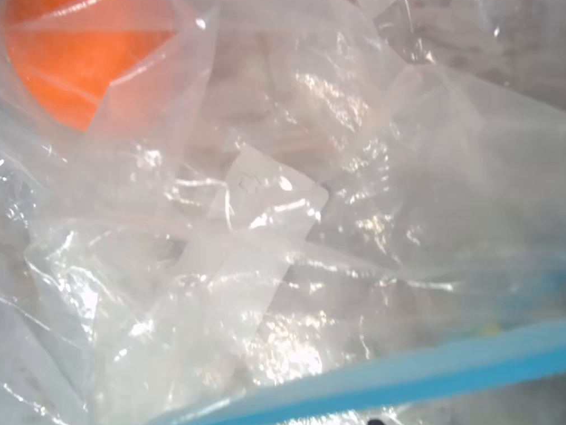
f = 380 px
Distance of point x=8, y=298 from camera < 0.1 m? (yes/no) No
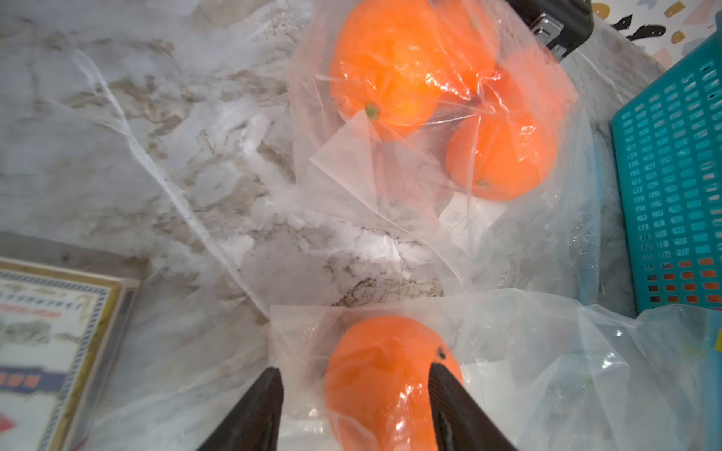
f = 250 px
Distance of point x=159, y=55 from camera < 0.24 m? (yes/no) Yes
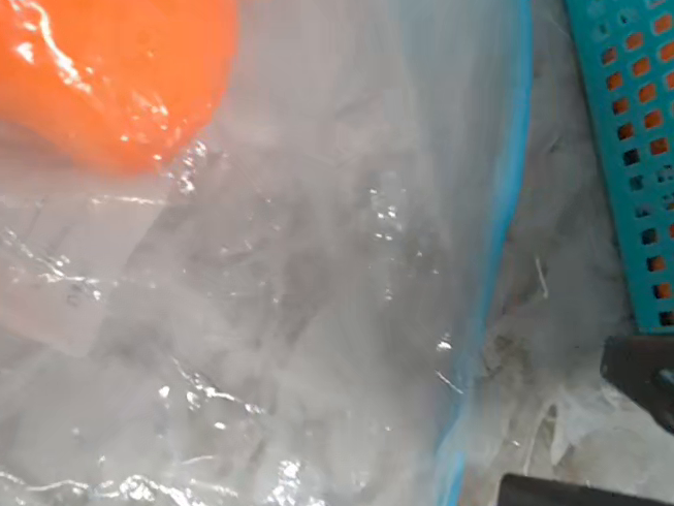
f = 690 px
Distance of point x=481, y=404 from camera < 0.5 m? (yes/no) Yes
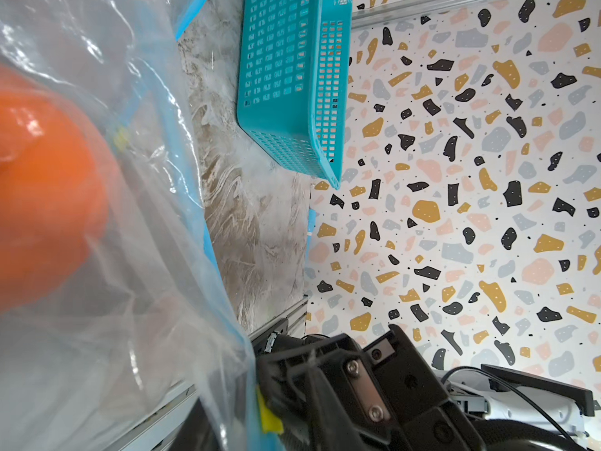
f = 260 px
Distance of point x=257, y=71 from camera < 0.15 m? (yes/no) No
